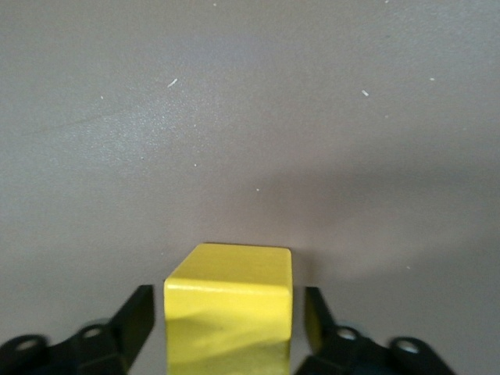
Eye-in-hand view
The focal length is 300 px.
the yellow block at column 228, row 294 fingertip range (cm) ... 5.7
